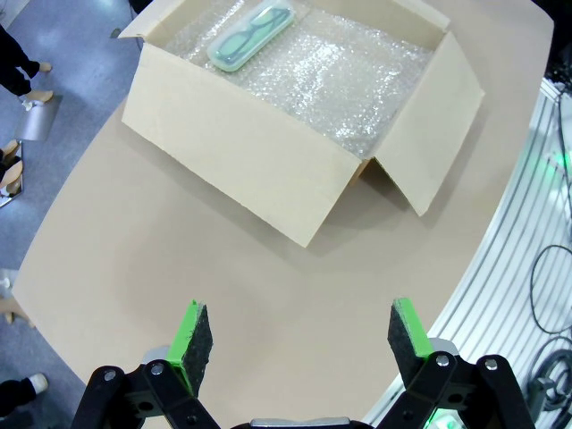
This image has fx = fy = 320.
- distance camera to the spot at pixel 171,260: 43.5 centimeters
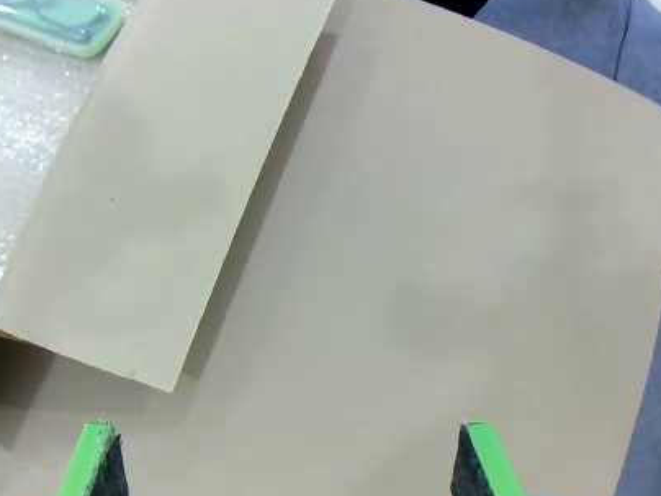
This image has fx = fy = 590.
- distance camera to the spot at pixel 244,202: 40.1 centimeters
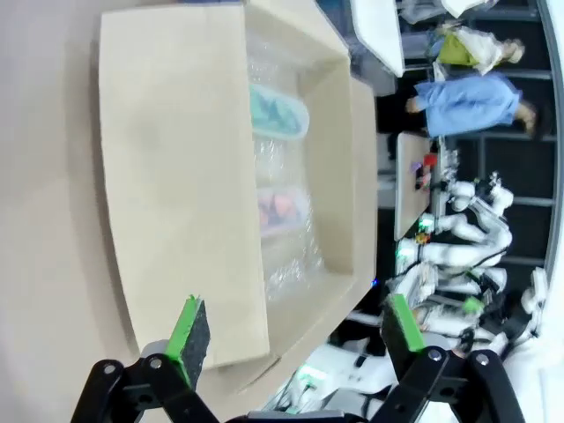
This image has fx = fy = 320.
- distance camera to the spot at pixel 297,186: 50.6 centimeters
